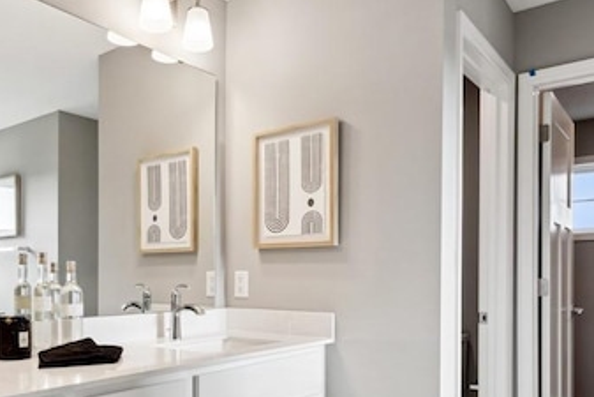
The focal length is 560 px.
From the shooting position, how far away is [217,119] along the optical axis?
2618 millimetres

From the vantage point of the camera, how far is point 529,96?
2.98m

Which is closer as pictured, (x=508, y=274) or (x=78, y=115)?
(x=78, y=115)

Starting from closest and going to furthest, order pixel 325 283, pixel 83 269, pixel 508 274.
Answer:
pixel 83 269, pixel 325 283, pixel 508 274

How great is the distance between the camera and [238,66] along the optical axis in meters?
2.65

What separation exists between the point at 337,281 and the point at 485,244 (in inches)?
37.5

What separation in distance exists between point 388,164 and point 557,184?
135 cm

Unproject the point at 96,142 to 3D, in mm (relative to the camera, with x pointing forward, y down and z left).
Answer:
(2050, -212, 758)

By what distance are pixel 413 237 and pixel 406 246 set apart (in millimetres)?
41

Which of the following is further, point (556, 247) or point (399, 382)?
point (556, 247)

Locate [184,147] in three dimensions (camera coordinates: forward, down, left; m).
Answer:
(2.45, -0.22, 0.50)

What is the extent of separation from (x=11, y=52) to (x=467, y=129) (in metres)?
3.01

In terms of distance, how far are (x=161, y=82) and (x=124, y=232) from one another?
2.15 feet

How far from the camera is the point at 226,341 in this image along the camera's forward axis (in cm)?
226

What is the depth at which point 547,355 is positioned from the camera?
2870mm

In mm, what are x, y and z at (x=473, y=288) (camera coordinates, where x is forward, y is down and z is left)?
(3770, 598, -1125)

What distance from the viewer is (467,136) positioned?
400 cm

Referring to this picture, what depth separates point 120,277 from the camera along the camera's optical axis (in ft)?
6.88

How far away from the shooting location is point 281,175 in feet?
7.91

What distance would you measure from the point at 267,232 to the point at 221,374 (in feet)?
2.78

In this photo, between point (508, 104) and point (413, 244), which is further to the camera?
point (508, 104)

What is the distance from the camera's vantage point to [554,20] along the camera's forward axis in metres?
3.00

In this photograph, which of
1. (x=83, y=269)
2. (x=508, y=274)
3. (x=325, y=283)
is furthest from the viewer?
(x=508, y=274)
